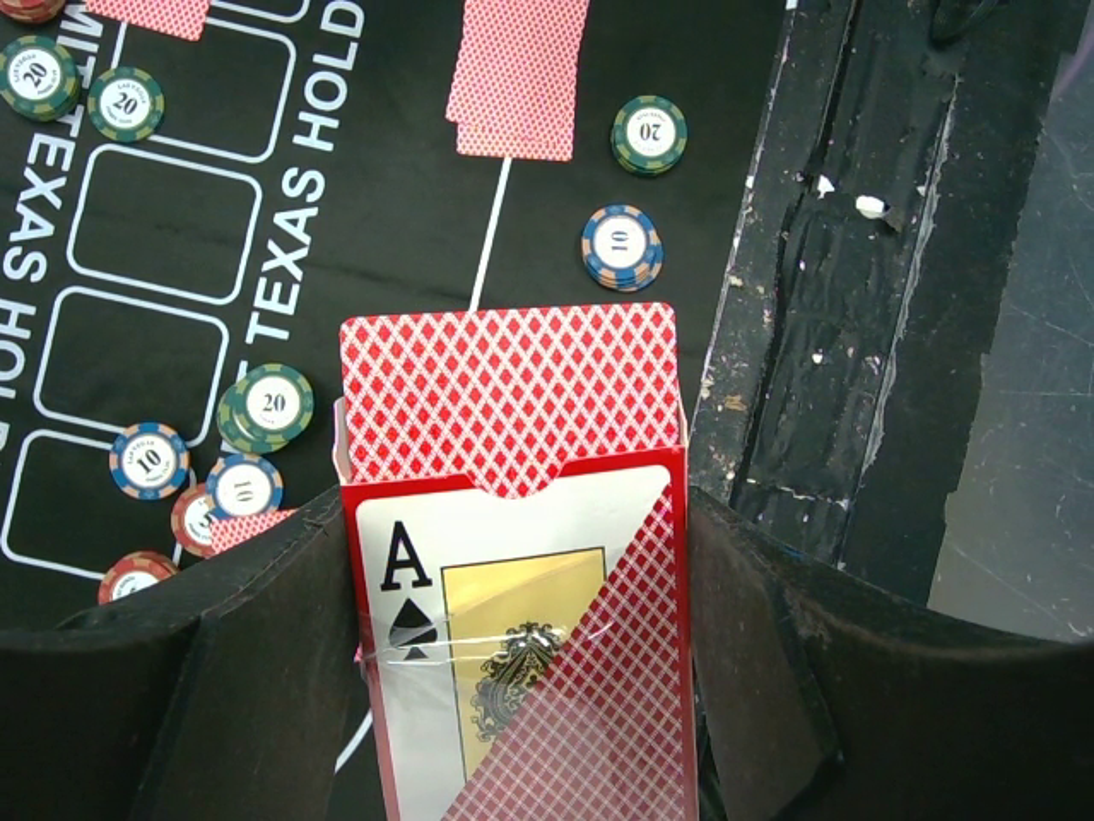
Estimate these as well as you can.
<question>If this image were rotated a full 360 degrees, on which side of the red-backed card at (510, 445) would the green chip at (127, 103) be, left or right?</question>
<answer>left</answer>
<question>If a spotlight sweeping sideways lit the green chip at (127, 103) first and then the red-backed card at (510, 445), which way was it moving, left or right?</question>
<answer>right</answer>
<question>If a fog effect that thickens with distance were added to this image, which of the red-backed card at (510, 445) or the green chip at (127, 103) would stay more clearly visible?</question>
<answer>the red-backed card</answer>
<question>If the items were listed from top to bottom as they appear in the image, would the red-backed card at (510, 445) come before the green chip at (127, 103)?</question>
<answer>no</answer>
